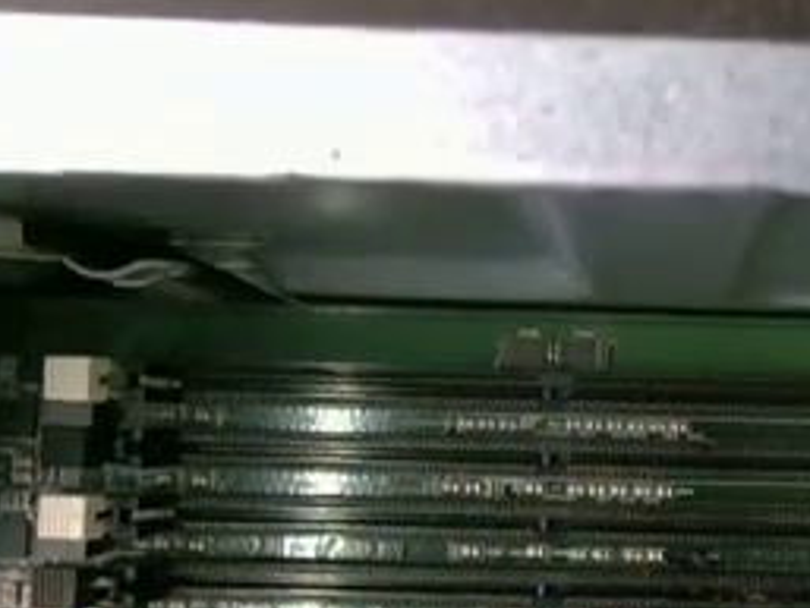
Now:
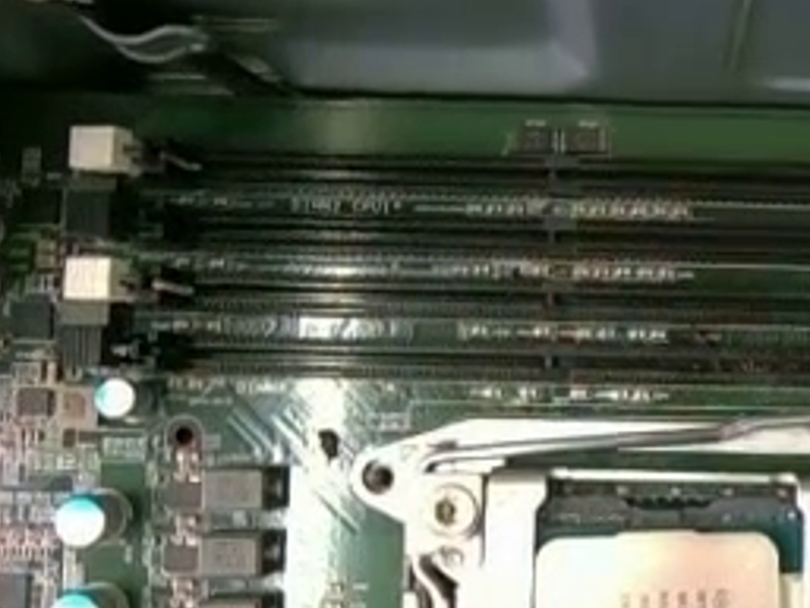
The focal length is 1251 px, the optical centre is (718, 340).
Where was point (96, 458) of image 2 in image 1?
out of view
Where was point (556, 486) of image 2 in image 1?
out of view
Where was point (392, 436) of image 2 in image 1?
out of view
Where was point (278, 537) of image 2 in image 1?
out of view
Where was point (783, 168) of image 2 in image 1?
[785, 382]
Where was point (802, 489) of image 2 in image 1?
out of view
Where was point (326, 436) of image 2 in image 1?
out of view
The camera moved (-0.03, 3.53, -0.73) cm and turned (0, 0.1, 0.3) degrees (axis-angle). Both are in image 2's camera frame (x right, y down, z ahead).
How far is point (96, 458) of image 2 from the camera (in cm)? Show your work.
Same point in image 1: out of view, so can't triangulate
Estimated depth ≈ 20.1 cm
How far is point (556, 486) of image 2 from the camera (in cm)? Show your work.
Same point in image 1: out of view, so can't triangulate
Estimated depth ≈ 20.0 cm
